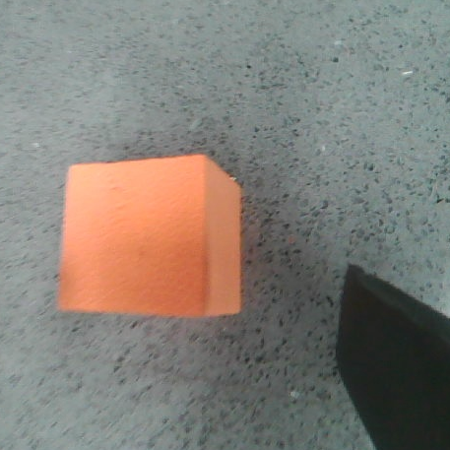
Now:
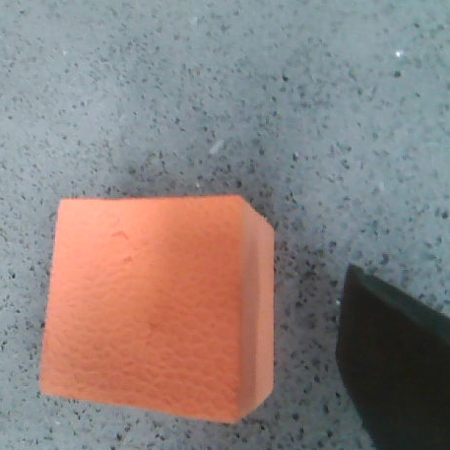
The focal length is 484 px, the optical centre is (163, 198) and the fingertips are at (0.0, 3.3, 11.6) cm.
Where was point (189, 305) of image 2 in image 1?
[167, 236]
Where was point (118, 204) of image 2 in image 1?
[114, 166]
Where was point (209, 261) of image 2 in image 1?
[182, 204]
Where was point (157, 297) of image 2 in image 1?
[143, 233]
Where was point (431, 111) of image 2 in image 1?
[361, 88]
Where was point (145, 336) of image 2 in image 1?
[135, 261]
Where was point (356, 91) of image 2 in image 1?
[304, 74]
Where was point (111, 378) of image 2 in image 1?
[111, 293]
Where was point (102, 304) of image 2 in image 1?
[103, 241]
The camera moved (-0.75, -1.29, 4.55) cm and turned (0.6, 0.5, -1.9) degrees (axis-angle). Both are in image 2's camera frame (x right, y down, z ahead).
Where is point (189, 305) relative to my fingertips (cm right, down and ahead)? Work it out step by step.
Match in image 1: (167, 236)
Lens distortion: small
With the camera's turn undone = (167, 236) rotated by (-0.6, -0.5, 1.9) degrees = (161, 241)
Parallax in y = 241 - 305 = -64 px
Pixels from centre = 241 - 198 = 43 px
Depth = (focal length · move down - pixels from centre · move ahead) / parallax = (484 · (-1.29) - 43 · 4.55) / (-64) = (-624.36 - 195.65) / (-64) = -820.01 / (-64) = 12.8 cm
Right of the camera = (x - centre x) · depth / focal length = (189 - 163) · 12.8 / 484 = 0.7 cm
Down from the camera = (y - centre y) · depth / focal length = (305 - 198) · 12.8 / 484 = 2.8 cm
From the fingertips = (right, down, depth) - fingertips = (0.7, 2.8, 12.8) - (0.0, 3.3, 11.6) = (0.7, -0.5, 1.2) cm
If I closed now, would that point be between the fingertips? maybe
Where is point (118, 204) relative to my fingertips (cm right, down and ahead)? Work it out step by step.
Match in image 1: (114, 166)
Lens distortion: small
With the camera's turn undone = (114, 166) rotated by (-0.6, -0.5, 1.9) degrees = (111, 169)
Parallax in y = 169 - 204 = -35 px
Pixels from centre = 169 - 198 = -29 px
Depth = (focal length · move down - pixels from centre · move ahead) / parallax = (484 · (-1.29) - (-29) · 4.55) / (-35) = (-624.36 - (-131.95)) / (-35) = -492.41 / (-35) = 14.1 cm
Right of the camera = (x - centre x) · depth / focal length = (118 - 163) · 14.1 / 484 = -1.3 cm
Down from the camera = (y - centre y) · depth / focal length = (204 - 198) · 14.1 / 484 = 0.2 cm
From the fingertips = (right, down, depth) - fingertips = (-1.3, 0.2, 14.1) - (0.0, 3.3, 11.6) = (-1.3, -3.1, 2.5) cm
If I closed now, would that point be between the fingertips? no
